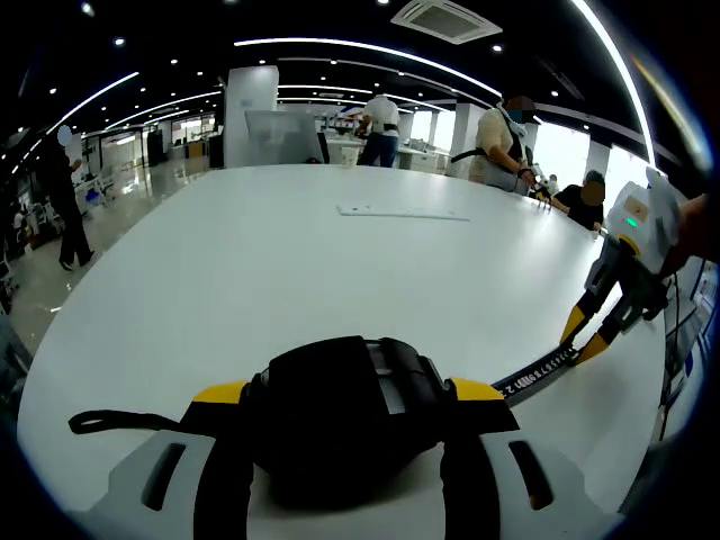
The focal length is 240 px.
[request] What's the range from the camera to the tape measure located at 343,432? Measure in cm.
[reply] 5.9 cm
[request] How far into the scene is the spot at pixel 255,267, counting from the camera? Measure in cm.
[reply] 28.4 cm
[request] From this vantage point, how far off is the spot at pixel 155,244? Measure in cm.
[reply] 32.1 cm
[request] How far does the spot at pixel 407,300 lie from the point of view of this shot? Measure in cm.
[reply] 24.7 cm
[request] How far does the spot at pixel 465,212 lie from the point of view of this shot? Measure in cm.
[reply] 54.2 cm
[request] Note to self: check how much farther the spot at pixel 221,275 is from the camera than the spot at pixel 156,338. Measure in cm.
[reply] 9.3 cm
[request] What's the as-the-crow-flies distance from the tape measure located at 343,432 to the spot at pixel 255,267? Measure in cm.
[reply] 26.0 cm
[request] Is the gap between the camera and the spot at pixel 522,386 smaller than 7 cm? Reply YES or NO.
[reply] NO
